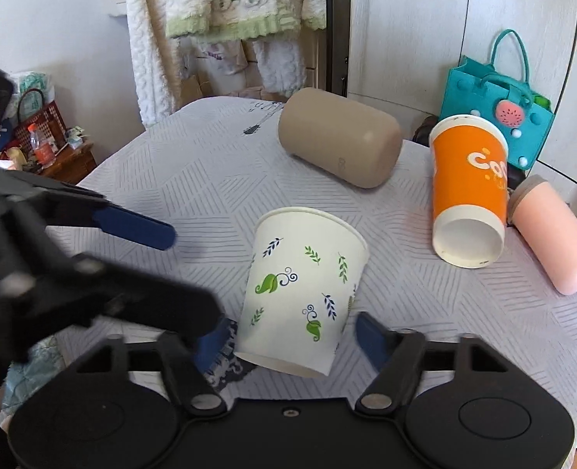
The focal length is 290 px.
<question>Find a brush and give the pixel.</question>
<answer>I'd need a view that shows the brush, and this one doesn't.</answer>
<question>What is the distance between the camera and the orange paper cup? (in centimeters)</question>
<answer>roughly 18.5 centimeters</answer>
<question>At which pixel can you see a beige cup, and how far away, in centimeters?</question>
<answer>(339, 138), 23.8 centimeters</answer>
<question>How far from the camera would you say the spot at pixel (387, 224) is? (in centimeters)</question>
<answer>roughly 24.1 centimeters</answer>
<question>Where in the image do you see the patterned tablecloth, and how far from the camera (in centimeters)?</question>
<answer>(194, 177), 29.7 centimeters</answer>
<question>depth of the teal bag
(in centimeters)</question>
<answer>roughly 50.0 centimeters</answer>
